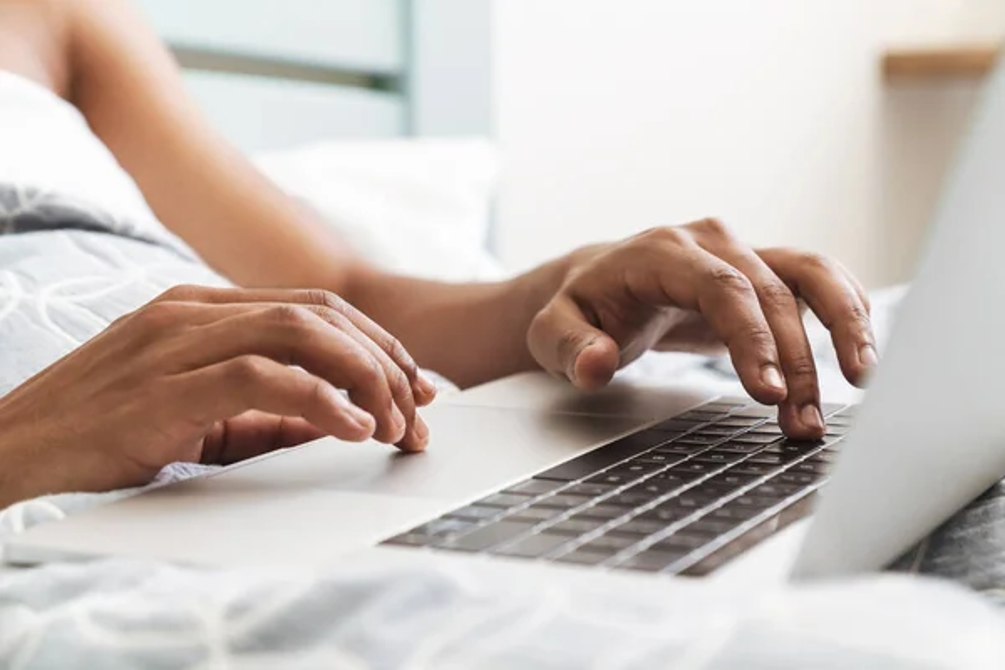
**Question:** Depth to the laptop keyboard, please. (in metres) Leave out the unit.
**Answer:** 0.900

